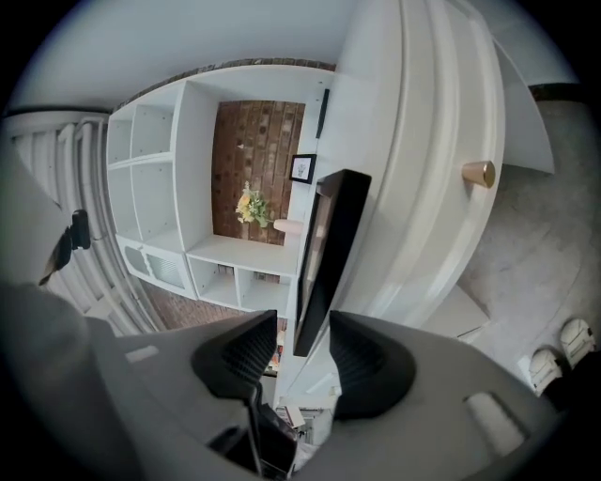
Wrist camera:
How far from pixel (354, 290) is the white table near (413, 142)? [m] Answer in JSON.
Answer:
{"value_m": 0.113}
Report the depth value at the white table near (413, 142). [m] Answer in JSON.
Answer:
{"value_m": 0.060}
What distance is pixel (369, 271) from the camera at? [m] Answer in JSON.
Answer:
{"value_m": 0.102}
Checking: how far is pixel (403, 170) from my camera right now? [m] Answer in JSON.
Answer:
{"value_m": 0.069}
So how far away from us is pixel (354, 290) in this picture? [m] Answer in JSON.
Answer:
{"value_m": 0.110}
ok so pixel (288, 278) and pixel (238, 261), which one is further away from the camera in this shot
Answer in JSON.
Answer:
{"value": "pixel (288, 278)"}
Please report the distance between the lens and pixel (376, 245). [m] Answer in JSON.
Answer:
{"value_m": 0.093}
What's the depth to pixel (221, 131)? [m] Answer in JSON.
Answer:
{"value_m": 0.559}
